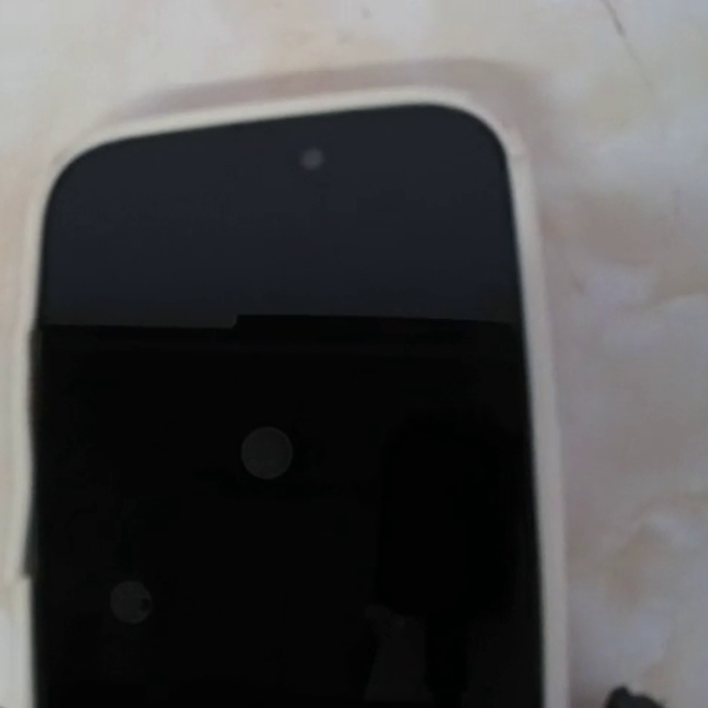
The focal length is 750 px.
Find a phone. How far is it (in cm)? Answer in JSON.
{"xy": [288, 428], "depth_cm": 10.8}
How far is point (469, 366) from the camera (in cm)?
10.5
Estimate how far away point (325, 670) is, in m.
0.102
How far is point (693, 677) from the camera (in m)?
0.094
